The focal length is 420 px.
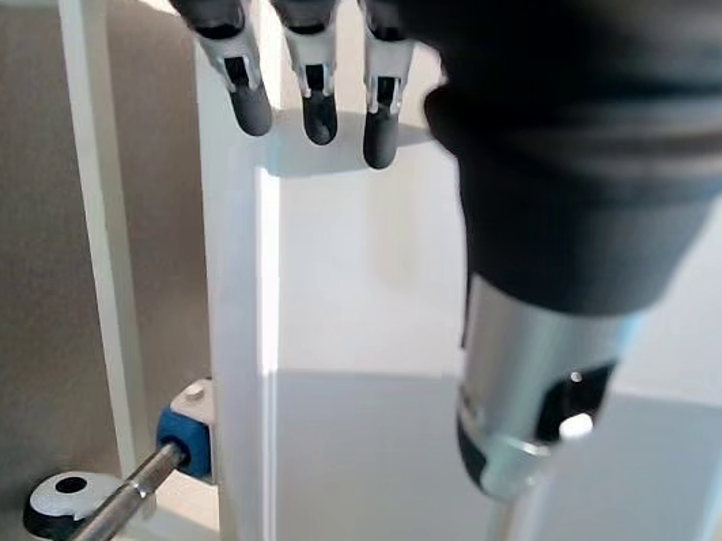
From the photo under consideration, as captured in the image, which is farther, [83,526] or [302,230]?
[83,526]

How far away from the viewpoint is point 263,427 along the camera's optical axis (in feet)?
0.741

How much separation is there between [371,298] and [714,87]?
0.508 feet

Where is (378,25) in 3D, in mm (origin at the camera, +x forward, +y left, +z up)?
(137, -6, 78)

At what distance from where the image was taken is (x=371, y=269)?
192mm

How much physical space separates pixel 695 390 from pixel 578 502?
6.8 cm

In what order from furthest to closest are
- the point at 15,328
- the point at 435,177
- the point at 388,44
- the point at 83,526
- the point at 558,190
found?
the point at 15,328 > the point at 83,526 > the point at 435,177 > the point at 388,44 > the point at 558,190

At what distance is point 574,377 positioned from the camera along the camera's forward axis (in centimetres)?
7.0

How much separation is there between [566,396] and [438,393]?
0.421 ft

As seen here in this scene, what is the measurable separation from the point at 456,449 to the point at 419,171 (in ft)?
0.422

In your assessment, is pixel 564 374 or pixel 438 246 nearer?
pixel 564 374

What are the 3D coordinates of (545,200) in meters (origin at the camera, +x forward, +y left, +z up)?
(0.056, -0.025, 0.009)

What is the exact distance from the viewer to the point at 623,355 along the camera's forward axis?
16.4 centimetres

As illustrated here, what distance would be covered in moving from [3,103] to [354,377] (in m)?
0.493

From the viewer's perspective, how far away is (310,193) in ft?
0.632

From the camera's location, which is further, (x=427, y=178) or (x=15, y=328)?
(x=15, y=328)

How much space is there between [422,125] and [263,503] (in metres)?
0.218

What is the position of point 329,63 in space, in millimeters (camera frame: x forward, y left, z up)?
(159, 11, 77)

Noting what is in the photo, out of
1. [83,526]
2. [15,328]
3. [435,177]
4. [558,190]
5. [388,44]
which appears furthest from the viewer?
[15,328]

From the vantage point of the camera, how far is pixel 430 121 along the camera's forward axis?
6.9 cm

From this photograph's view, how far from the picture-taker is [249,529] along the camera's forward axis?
260 millimetres

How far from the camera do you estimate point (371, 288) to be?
0.635ft

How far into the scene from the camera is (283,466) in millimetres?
230
